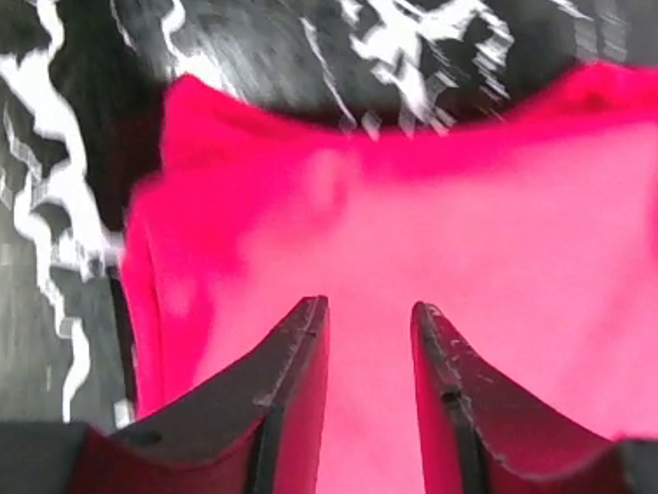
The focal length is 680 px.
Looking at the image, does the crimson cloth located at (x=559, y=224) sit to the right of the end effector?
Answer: Yes.
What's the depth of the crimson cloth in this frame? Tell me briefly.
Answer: The depth is 222 mm.
